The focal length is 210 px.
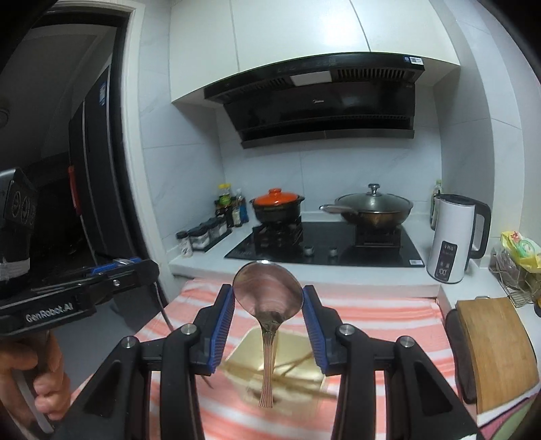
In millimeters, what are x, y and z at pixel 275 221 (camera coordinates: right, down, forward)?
(35, -52, 878)

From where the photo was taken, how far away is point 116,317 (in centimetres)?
161.2

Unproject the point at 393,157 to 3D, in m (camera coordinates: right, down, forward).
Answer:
(0.639, -0.386, 0.855)

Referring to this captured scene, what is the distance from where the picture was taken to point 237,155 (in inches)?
46.04

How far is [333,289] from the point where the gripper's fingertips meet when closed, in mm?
503

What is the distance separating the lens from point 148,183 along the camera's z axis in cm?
72.8

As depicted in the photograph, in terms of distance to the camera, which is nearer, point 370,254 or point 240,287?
point 240,287

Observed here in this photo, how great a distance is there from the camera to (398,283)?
1.653ft

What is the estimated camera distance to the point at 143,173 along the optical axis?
2.296 ft

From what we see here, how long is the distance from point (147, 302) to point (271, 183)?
0.978 metres

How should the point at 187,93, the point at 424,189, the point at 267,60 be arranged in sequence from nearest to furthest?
1. the point at 267,60
2. the point at 187,93
3. the point at 424,189

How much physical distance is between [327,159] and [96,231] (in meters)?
1.495

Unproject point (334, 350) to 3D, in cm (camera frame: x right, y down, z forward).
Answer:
(2.7, 4.6, 7.1)

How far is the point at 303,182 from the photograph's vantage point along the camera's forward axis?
1.090 m

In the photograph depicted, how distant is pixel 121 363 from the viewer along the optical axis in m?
0.053

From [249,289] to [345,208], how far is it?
1.773 feet

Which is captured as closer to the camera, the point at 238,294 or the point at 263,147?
the point at 238,294

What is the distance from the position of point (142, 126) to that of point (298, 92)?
2.197ft

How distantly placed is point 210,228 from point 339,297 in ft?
2.184

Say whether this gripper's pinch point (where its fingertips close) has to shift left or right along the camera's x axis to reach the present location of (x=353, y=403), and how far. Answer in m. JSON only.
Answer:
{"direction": "right", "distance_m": 0.025}

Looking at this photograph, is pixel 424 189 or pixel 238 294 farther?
pixel 424 189

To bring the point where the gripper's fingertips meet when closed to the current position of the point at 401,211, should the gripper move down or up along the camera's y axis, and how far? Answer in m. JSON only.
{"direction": "up", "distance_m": 0.117}

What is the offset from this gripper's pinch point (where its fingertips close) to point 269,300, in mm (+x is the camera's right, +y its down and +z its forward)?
(1, 0, -19)

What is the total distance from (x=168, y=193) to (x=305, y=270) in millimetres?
659

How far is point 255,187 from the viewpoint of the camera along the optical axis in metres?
1.206

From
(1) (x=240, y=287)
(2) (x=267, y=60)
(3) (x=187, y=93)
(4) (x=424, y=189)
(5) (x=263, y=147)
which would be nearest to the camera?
(1) (x=240, y=287)

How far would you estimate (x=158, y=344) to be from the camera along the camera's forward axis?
7.2 cm
